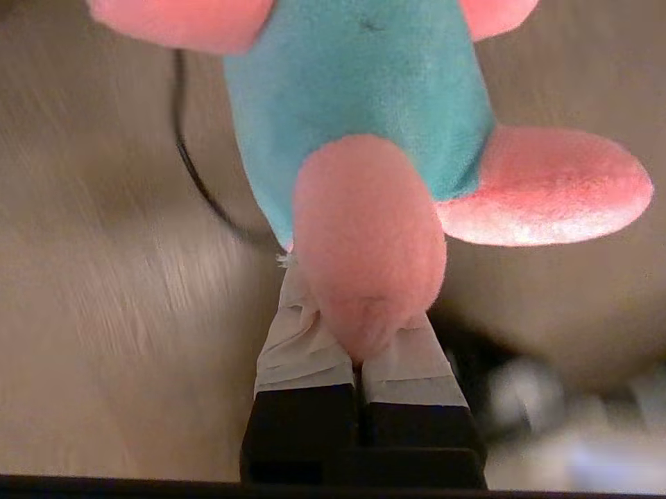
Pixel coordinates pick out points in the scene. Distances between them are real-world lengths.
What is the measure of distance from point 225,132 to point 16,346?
40.3 cm

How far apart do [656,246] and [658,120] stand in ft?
1.11

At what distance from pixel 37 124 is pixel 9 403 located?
1.319 ft

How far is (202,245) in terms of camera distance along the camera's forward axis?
63.1cm

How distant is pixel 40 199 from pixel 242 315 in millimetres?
332

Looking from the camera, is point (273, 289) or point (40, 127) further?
point (273, 289)

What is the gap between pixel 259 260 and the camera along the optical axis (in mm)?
685

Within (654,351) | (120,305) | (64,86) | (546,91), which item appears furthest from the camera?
(654,351)

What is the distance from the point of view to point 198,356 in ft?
2.33

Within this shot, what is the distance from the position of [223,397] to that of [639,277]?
1.06m

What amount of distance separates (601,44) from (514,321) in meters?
0.57

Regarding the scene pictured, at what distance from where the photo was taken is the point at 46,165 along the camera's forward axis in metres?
0.50

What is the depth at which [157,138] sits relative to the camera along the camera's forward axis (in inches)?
21.34

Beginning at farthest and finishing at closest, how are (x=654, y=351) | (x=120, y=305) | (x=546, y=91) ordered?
(x=654, y=351) > (x=546, y=91) > (x=120, y=305)

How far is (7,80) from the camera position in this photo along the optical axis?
449 millimetres

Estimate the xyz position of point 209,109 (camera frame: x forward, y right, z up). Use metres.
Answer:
(0.556, -0.156, 0.177)

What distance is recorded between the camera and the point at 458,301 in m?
0.93

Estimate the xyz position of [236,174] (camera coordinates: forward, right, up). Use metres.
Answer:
(0.608, -0.133, 0.103)

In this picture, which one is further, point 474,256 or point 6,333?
point 474,256

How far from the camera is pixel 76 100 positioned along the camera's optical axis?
1.590 feet

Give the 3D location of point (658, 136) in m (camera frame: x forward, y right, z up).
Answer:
(0.993, 0.680, 0.237)

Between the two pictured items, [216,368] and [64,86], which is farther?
[216,368]

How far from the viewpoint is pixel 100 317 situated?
0.61m
